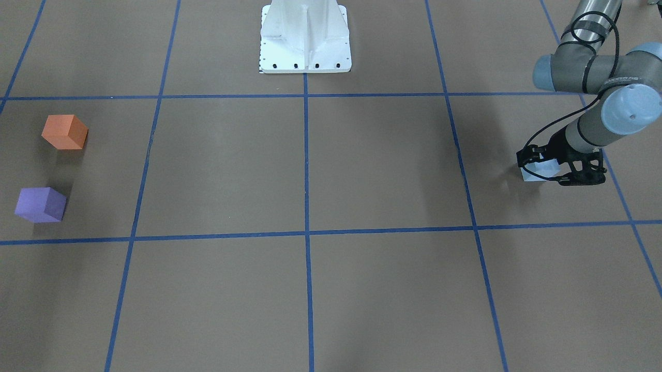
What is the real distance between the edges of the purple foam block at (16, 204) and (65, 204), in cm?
8.5
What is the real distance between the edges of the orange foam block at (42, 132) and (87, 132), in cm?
8.9
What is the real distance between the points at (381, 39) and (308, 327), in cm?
86.0
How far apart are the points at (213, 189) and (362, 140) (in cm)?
39.8
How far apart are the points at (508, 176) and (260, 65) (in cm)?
74.1
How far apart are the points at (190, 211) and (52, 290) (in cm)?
31.6
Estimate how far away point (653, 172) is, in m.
0.948
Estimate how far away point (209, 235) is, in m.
0.821
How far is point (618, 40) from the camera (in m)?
1.164
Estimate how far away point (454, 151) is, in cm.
95.1
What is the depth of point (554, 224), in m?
0.875
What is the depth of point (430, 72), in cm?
106.0
